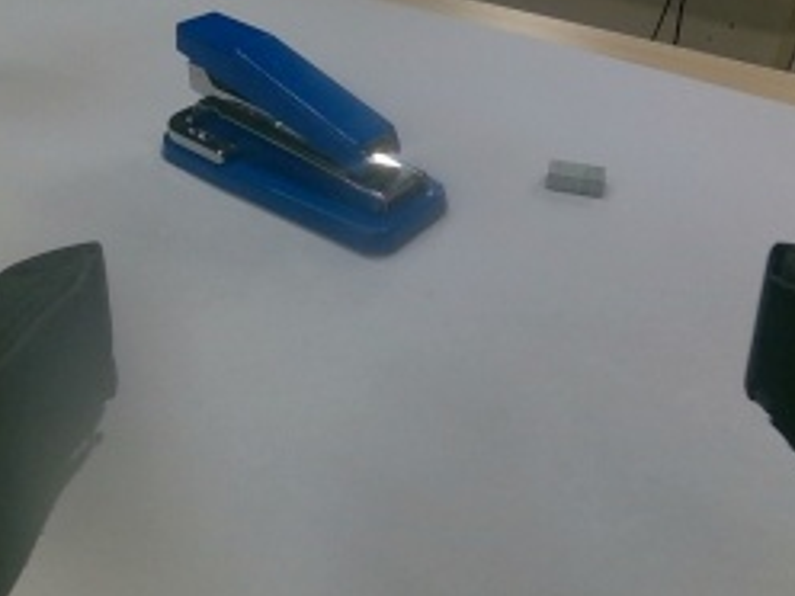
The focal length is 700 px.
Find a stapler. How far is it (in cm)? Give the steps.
Pixel: (277, 136)
Opposite edges: (270, 206), (329, 78)
Apparent size = √((329 - 270)² + (206 - 78)²) = 141 px
Actual size ≈ 5.7 cm
Distance from the camera = focal length · actual size / apparent size = 700 · 5.7 / 141 = 28.3 cm
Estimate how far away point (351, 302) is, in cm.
24.3
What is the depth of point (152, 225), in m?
0.279
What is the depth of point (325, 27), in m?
0.461
